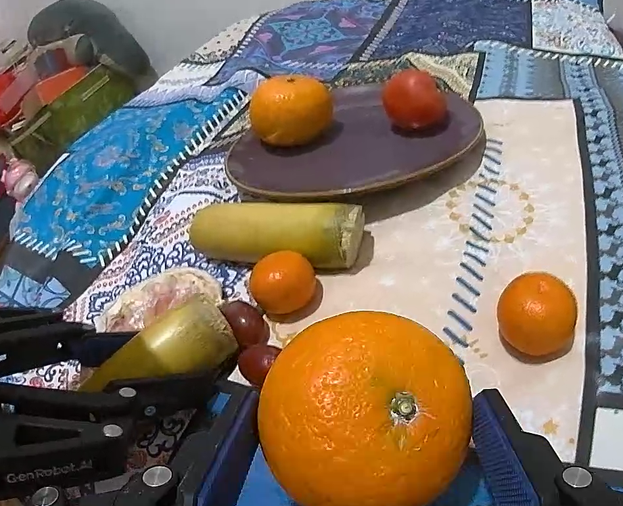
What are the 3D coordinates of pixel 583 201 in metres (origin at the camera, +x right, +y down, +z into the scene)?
(0.163, -0.036, 0.206)

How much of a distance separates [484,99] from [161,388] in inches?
13.25

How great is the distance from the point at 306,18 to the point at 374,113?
345 millimetres

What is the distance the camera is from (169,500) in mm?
67

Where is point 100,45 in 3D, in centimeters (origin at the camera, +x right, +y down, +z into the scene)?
(-86.6, -85.0, 132.6)

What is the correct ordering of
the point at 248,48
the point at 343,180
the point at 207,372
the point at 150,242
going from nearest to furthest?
the point at 207,372
the point at 343,180
the point at 150,242
the point at 248,48

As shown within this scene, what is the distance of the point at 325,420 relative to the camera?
0.301 feet

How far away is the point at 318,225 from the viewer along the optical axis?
21.1cm

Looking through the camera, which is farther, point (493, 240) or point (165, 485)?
point (493, 240)

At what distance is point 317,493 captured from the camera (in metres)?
0.09

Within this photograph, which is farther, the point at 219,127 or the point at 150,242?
the point at 219,127

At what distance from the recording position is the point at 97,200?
366mm

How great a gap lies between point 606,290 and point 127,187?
0.41 m

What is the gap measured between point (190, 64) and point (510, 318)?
0.60 metres

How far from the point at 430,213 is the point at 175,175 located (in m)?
0.24

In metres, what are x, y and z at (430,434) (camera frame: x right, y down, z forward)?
(0.029, 0.045, 0.091)

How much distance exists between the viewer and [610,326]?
15.0 centimetres

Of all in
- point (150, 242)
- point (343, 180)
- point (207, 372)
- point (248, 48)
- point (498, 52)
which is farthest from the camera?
point (248, 48)

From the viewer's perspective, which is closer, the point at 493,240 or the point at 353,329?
the point at 353,329

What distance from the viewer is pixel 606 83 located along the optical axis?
30.9 centimetres

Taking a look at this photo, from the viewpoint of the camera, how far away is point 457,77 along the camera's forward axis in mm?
364

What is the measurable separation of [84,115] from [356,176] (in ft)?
4.87

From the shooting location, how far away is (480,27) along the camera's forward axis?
0.42 metres
